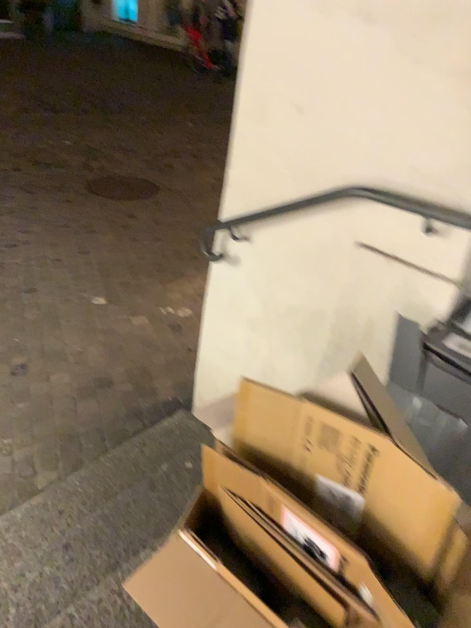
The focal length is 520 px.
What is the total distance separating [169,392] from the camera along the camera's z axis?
266 centimetres

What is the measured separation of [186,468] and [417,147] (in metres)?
1.37

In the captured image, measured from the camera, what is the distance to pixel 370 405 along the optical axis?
3.26 ft

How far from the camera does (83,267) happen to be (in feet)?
12.5

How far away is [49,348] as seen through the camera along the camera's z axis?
2898mm

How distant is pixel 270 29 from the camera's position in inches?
60.1

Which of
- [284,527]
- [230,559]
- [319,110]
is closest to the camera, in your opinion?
[284,527]

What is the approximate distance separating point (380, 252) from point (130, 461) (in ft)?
4.30

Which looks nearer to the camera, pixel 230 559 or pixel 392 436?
pixel 392 436

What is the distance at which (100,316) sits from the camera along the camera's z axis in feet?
10.6

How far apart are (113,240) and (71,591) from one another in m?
3.23

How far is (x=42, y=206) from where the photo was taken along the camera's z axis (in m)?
4.88

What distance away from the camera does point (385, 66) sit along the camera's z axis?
1333 millimetres

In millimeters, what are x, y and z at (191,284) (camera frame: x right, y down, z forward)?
(-302, -158, 3633)

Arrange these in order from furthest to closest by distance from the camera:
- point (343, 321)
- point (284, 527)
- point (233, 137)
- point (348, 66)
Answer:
point (233, 137) → point (343, 321) → point (348, 66) → point (284, 527)

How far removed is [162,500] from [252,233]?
3.26ft

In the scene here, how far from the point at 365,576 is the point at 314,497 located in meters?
0.20

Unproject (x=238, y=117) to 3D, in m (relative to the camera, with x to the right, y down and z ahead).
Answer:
(0.01, -0.62, 1.70)

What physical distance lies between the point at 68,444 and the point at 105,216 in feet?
9.78

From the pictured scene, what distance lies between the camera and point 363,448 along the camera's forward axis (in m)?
0.88

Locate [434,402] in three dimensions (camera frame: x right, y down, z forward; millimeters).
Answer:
(490, 233, 1277)

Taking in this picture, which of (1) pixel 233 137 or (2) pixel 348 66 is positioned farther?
(1) pixel 233 137

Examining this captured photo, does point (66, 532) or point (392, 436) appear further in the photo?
point (66, 532)
